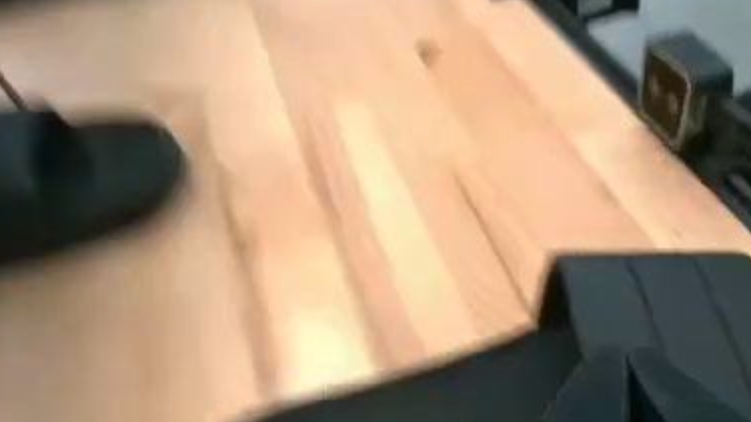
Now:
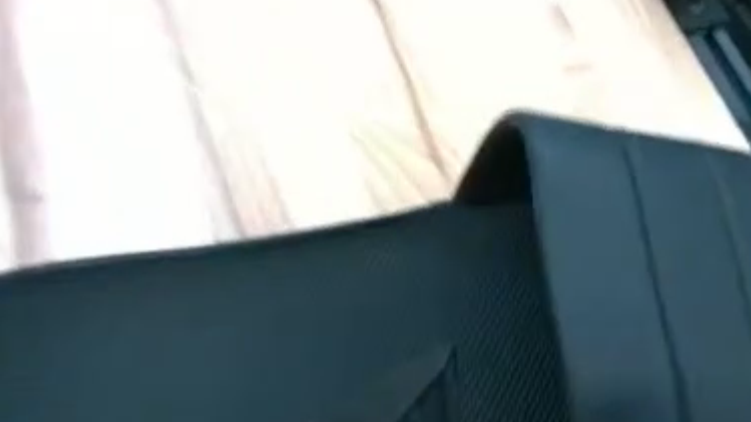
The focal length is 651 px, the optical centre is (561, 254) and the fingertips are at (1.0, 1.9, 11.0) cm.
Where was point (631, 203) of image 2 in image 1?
[638, 297]
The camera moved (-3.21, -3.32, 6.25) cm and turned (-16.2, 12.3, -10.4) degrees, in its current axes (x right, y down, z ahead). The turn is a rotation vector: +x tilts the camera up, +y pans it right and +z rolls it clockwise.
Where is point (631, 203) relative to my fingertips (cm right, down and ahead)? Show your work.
Match in image 1: (638, 297)
Lens distortion: small
With the camera's turn undone = (638, 297) rotated by (16.2, -12.3, 10.4) degrees = (506, 112)
Parallax in x = 506 − 631 = -125 px
Pixels from centre = 506 − 561 = -55 px
Depth = (focal length × move right − pixels from centre × move ahead) ÷ parallax = (651 × (-3.21) − (-55) × 6.25) ÷ (-125) = (-2089.71 − (-343.75)) ÷ (-125) = -1745.96 ÷ (-125) = 14.0 cm
Right of the camera = (x − centre x) × depth ÷ focal length = (631 − 561) × 14.0 ÷ 651 = 1.5 cm
Down from the camera = (y − centre y) × depth ÷ focal length = (203 − 254) × 14.0 ÷ 651 = -1.1 cm
Offset = (right, down, depth) − fingertips = (1.5, -1.1, 14.0) − (1.0, 1.9, 11.0) = (0.5, -3.0, 3.0) cm
Between the fingers? no
